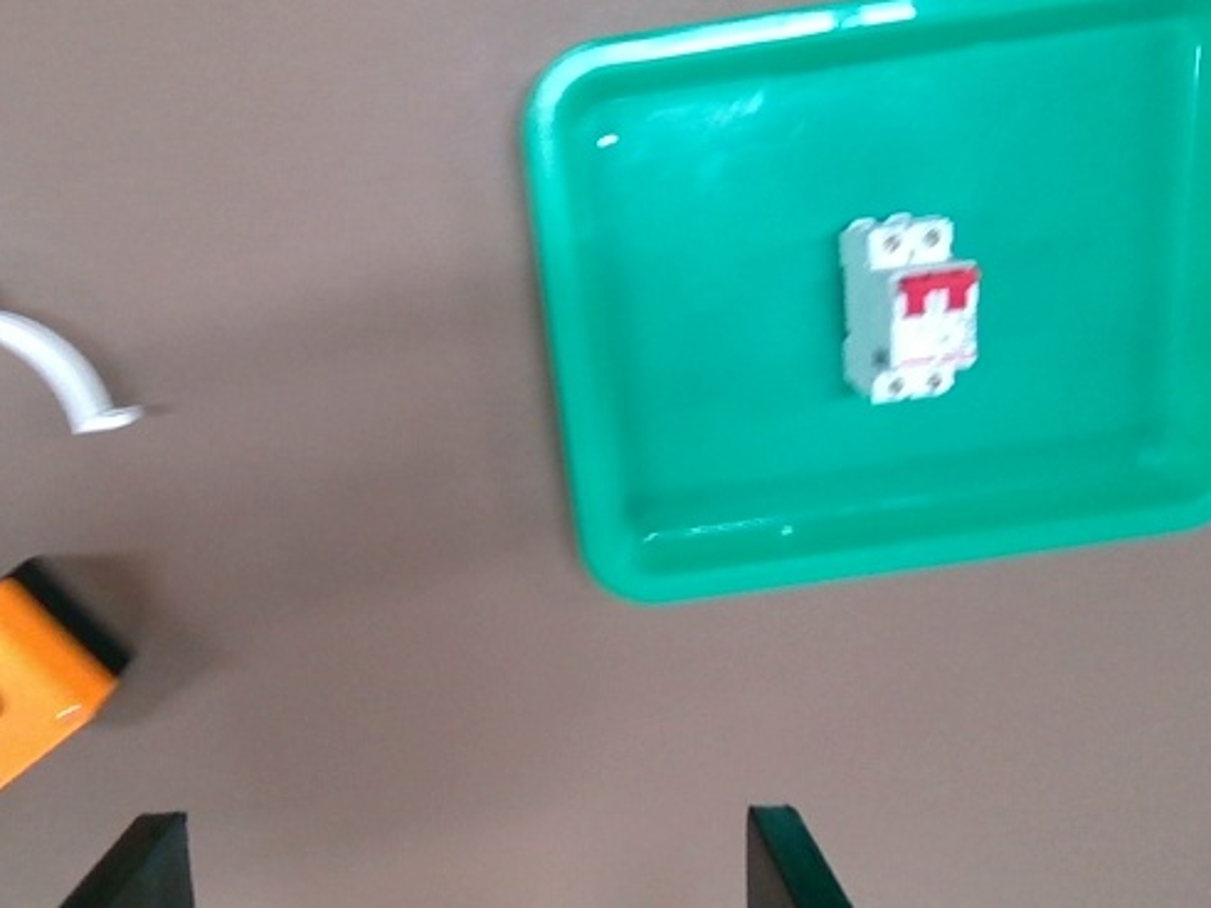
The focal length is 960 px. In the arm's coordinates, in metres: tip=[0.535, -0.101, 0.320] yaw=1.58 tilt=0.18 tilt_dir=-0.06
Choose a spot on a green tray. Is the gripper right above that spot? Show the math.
Green tray: pixel (1093, 117)
Going straight down, the gripper lands at: (510, 410)
Error right in the image ~ 0.271 m
Error up in the image ~ 0.136 m
Image right, in the arm's axes = (cos(yaw), sin(yaw)) = (cos(1.58), sin(1.58)) = (-0.009, 1.000)
Image up, in the arm's axes = (-sin(yaw), cos(yaw)) = (-1.000, -0.009)
Move = error right * image right + error up * image up = 0.271 * (-0.009, 1.000) + 0.136 * (-1.000, -0.009) = (-0.138, 0.270) m
Target = tip + move = (0.535, -0.101) + (-0.138, 0.270) = (0.397, 0.169) m
Length of the move = sqrt((-0.138)**2 + 0.270**2) = 0.303 m
Lined up (within 0.02 m)? 0.303 >= 0.02, so no
